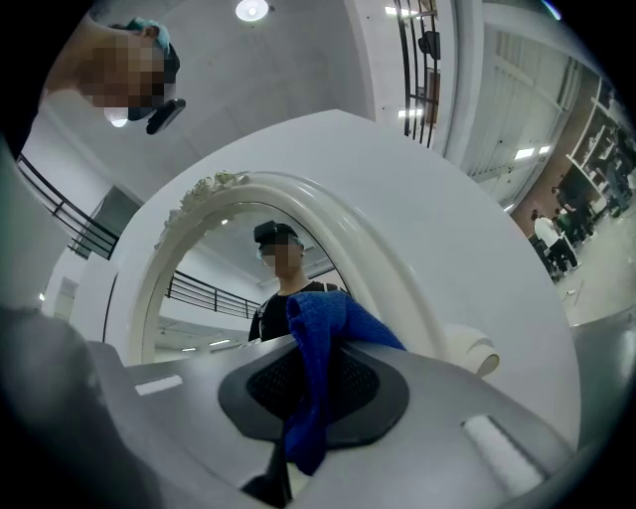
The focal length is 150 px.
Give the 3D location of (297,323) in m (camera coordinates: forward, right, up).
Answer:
(0.082, -0.011, -0.038)

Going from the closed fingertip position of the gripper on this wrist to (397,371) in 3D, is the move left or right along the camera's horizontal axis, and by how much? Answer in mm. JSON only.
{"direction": "right", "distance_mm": 42}

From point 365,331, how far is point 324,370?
36mm

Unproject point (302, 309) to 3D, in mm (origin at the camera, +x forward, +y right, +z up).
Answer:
(84, -8, -30)

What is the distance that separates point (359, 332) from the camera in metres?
0.091

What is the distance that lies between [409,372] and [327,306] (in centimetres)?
5.5

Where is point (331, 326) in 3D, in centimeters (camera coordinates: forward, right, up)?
(8.6, 0.9, -4.2)

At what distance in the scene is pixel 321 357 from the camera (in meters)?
0.079

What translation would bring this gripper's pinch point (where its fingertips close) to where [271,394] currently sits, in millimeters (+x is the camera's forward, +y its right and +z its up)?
(-48, -16, -16)

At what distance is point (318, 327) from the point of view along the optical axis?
3.18 inches

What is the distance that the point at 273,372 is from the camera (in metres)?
0.062

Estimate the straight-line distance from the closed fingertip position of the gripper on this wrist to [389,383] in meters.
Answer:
0.070

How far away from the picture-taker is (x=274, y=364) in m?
0.063

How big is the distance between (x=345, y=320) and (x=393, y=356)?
0.035 m

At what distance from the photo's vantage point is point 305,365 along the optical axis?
0.079 metres

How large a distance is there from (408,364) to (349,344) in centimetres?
3.7

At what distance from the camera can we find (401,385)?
0.043 m

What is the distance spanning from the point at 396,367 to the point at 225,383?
0.233 ft

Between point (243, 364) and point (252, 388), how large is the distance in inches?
0.46

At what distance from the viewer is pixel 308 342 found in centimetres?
7.8

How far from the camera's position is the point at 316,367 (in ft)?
0.254
